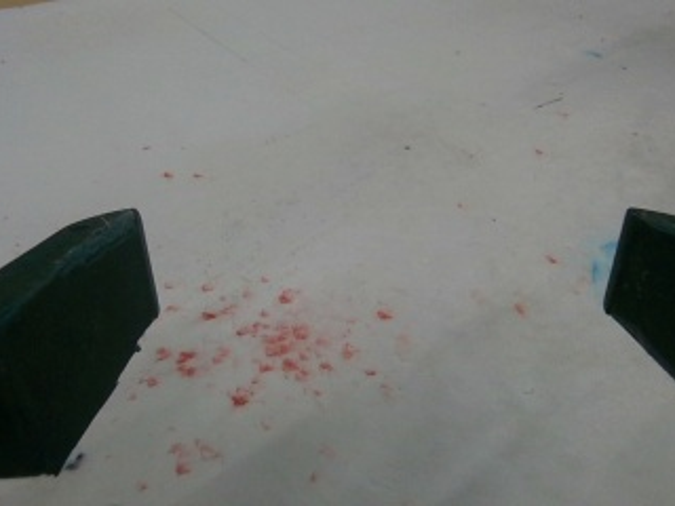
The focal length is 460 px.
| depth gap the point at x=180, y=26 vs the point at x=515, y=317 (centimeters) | 16 |
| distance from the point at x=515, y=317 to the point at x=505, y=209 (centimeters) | 5 |
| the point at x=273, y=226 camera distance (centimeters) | 18 |
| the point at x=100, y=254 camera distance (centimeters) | 7 |
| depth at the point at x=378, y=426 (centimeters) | 12 |
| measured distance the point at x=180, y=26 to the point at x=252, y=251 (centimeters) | 22 |
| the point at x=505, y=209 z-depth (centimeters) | 19 |
